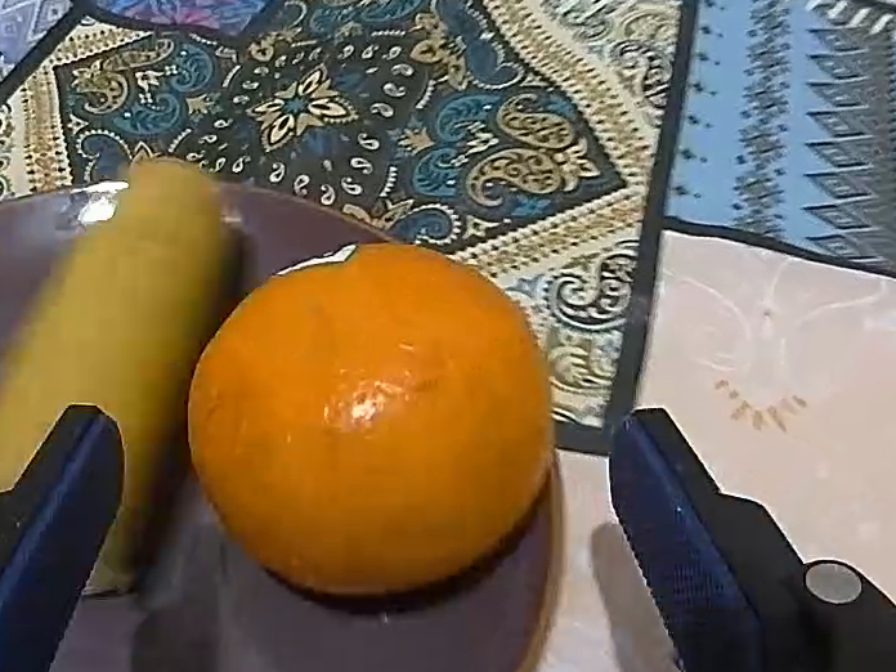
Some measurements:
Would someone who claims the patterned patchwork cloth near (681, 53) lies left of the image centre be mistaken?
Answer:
yes
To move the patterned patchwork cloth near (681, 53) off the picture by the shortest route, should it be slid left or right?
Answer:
right
